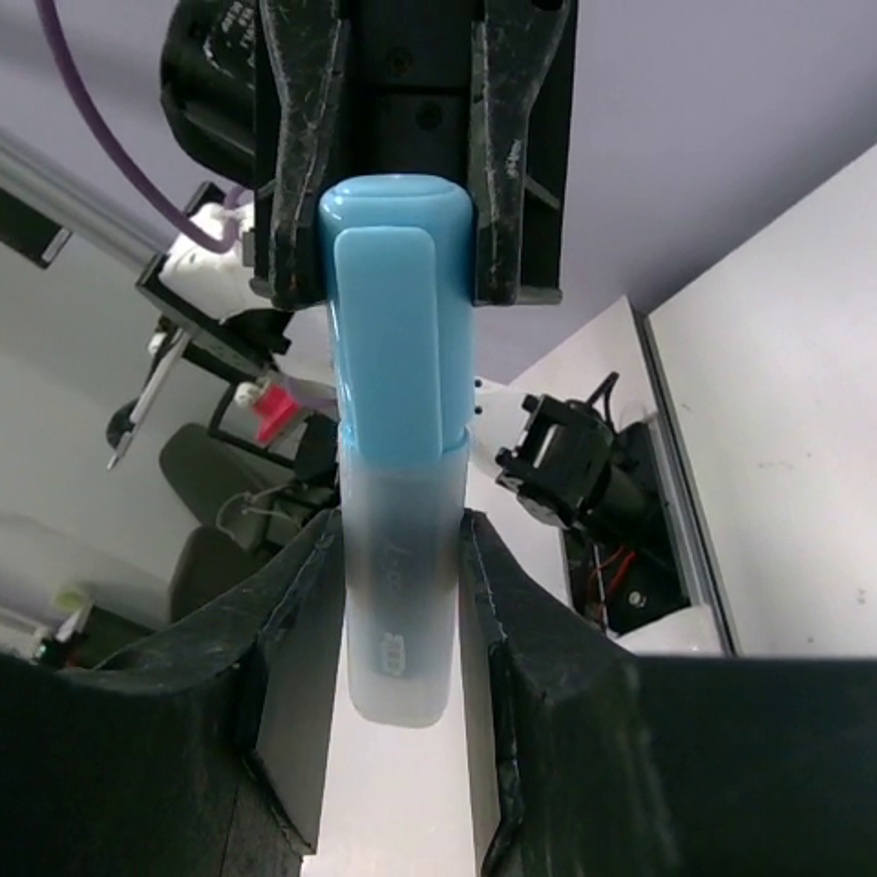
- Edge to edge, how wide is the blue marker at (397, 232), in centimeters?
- 2 cm
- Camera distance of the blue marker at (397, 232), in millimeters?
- 101 mm
